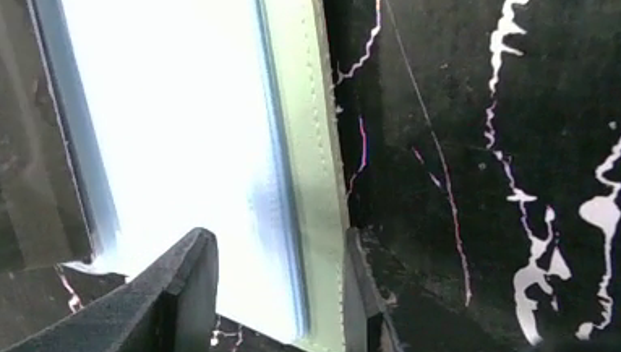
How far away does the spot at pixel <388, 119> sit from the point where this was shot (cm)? 14.6 centimetres.
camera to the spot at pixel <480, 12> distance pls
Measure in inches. 4.9 inches.
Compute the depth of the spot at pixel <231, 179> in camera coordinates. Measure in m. 0.167 metres.
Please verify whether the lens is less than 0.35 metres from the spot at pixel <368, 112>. Yes.
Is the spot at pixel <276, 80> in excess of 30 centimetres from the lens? No.
